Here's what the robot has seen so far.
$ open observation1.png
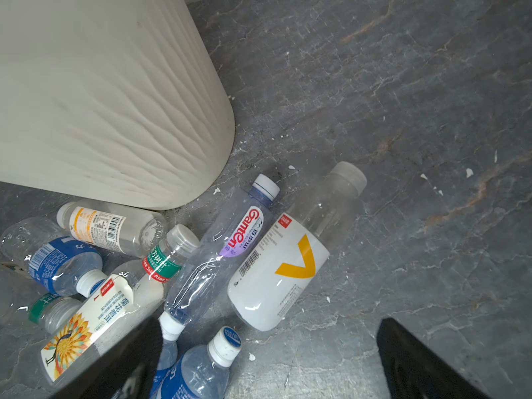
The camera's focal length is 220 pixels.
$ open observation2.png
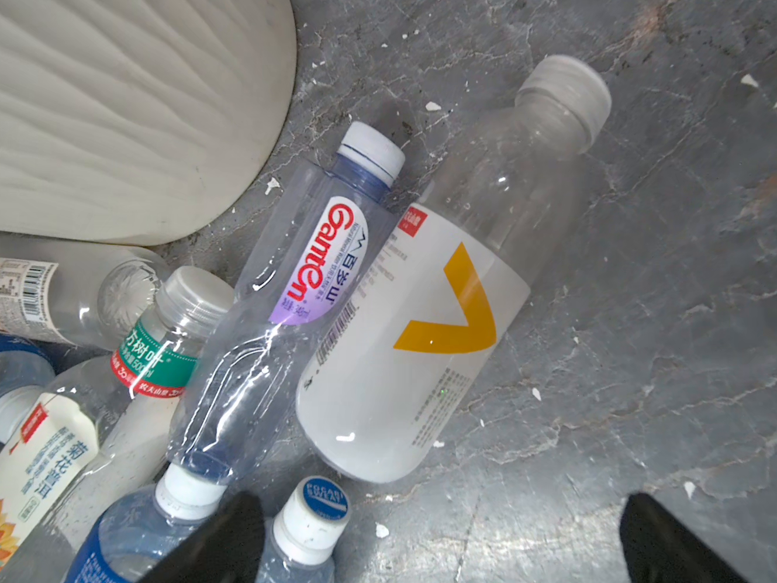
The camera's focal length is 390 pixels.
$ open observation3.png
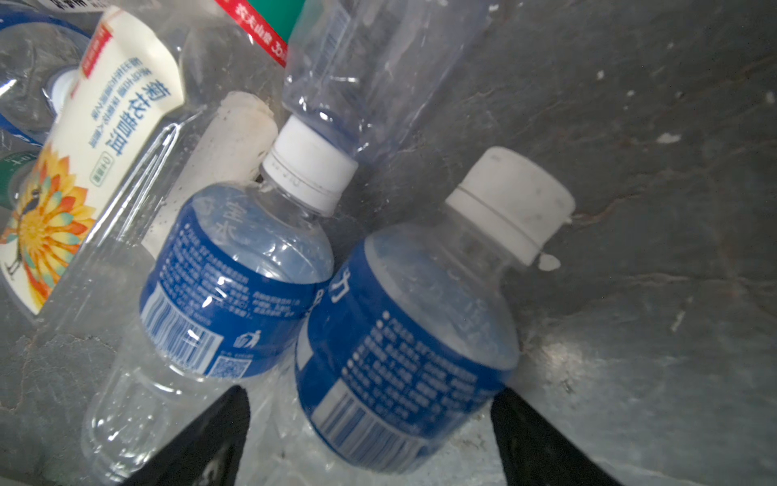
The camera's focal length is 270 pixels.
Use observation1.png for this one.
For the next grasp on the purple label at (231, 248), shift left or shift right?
left
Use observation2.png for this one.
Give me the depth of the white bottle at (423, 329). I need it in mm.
151 mm
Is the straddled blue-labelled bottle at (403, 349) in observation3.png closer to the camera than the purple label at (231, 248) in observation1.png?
yes
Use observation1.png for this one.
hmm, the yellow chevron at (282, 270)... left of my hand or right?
right
